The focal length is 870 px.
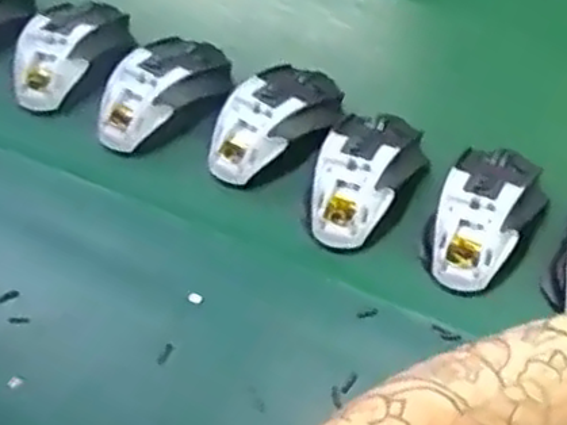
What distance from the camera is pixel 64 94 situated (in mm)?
760

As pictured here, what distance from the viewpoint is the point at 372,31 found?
2.594 ft

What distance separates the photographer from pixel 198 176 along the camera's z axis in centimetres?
69.1

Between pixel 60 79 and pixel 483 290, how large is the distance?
1.271 ft

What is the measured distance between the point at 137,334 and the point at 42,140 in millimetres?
232

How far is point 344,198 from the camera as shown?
2.031 ft

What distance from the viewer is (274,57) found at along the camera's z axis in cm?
74.1

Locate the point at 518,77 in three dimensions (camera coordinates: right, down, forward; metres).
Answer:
(0.242, -0.140, 0.876)

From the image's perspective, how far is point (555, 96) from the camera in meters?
0.869

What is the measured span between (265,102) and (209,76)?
0.074 metres

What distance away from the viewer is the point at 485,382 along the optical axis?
38.3 centimetres

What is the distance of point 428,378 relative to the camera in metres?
0.390

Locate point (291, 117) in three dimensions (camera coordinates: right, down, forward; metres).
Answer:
(0.009, -0.071, 0.665)

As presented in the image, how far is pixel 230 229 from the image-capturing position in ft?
2.150

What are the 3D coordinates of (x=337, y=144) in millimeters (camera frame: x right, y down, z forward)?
(40, -49, 634)
